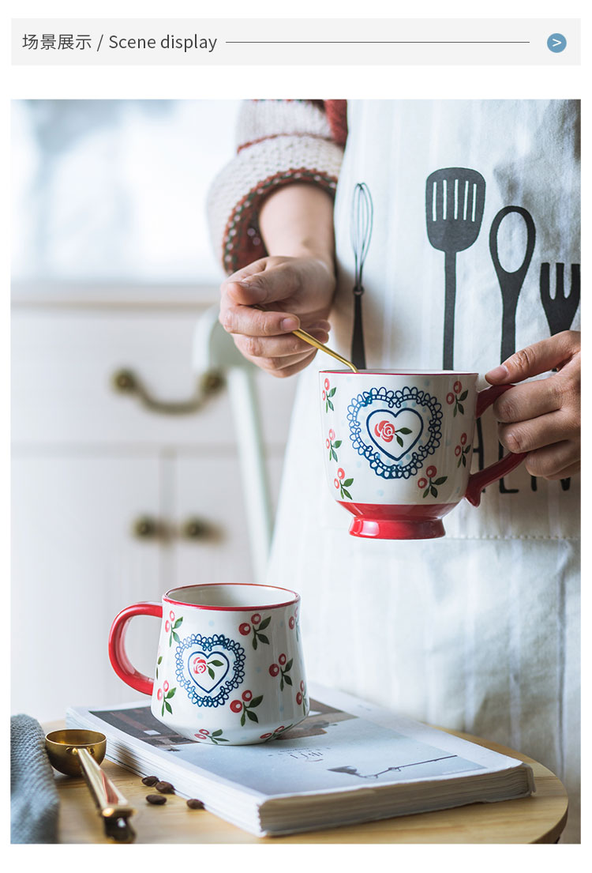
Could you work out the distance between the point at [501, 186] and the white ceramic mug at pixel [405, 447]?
~22.5 cm.
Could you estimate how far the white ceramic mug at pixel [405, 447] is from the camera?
~77.6 cm.
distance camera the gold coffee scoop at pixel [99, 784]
~72.0 cm.
